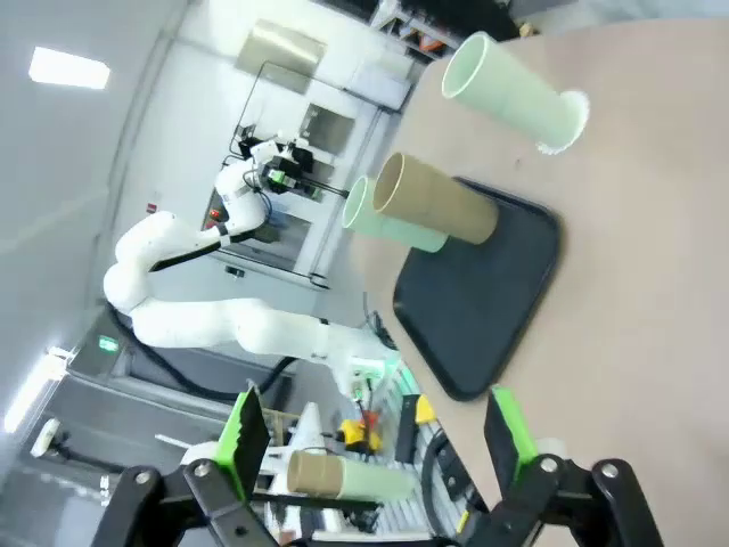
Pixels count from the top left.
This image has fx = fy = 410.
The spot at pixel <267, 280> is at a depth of four hundred thirty-two centimetres.
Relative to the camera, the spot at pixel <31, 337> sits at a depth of two hundred forty-two centimetres.
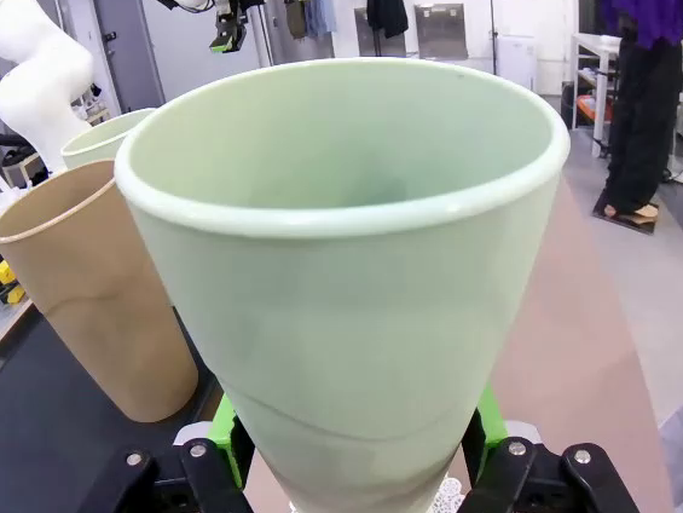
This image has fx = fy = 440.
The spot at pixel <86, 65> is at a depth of sixty-five centimetres.
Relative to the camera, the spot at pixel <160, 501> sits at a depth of nine centimetres.
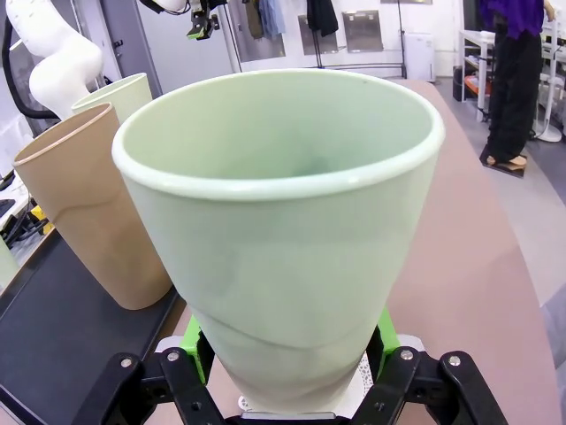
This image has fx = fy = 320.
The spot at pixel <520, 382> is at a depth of fourteen centimetres.
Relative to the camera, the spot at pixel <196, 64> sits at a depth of three hundred sixty-six centimetres.
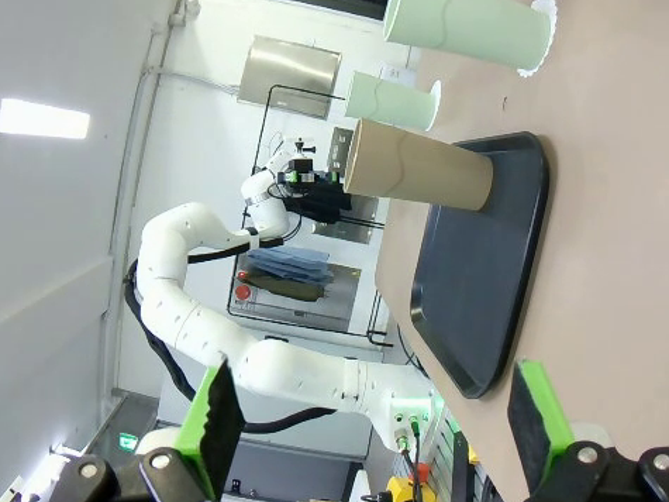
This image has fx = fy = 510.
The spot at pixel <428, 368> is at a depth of sixty-four centimetres.
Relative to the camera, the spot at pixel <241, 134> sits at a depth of four hundred twenty-three centimetres.
